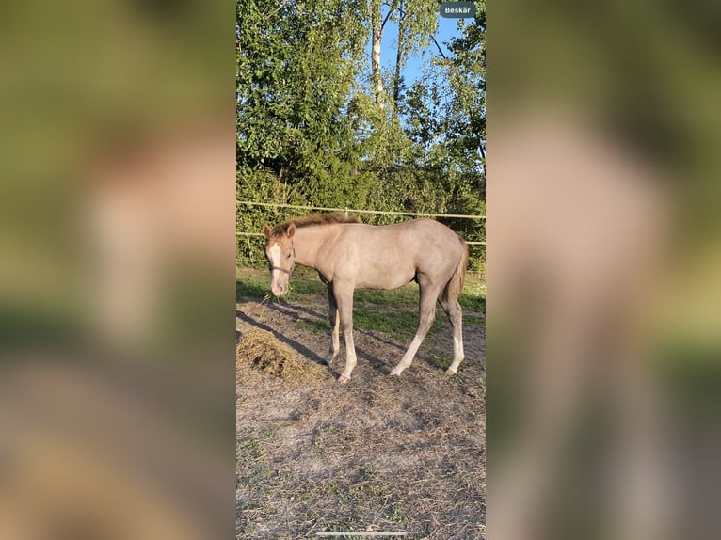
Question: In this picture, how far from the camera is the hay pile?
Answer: About 4.76 m.

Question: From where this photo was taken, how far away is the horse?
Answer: About 4.27 m.

